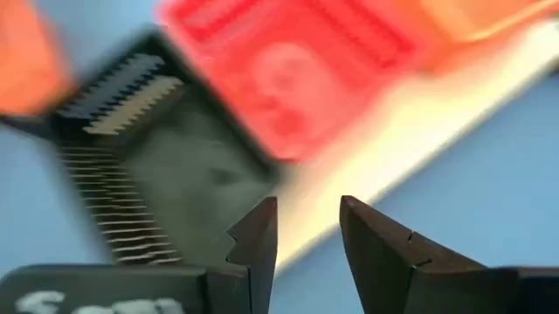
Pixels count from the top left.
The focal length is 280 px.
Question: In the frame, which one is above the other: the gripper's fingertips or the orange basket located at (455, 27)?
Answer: The orange basket located at (455, 27) appears above the gripper's fingertips in the frame.

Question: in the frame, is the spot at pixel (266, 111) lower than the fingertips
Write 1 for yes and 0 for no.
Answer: 0.

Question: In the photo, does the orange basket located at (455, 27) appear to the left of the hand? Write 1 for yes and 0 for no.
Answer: 0

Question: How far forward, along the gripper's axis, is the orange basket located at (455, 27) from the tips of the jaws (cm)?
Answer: Looks like 11.6 centimetres.

